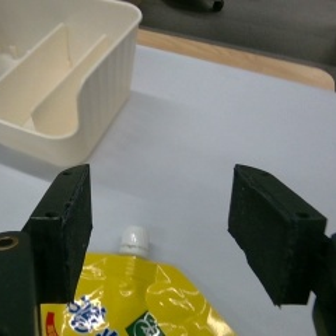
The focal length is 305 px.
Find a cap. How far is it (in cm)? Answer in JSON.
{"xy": [133, 238], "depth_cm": 21.2}
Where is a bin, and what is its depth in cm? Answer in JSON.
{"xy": [98, 98], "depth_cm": 24.4}
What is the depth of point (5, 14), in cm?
33.5
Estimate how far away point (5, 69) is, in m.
0.357
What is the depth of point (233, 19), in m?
1.620
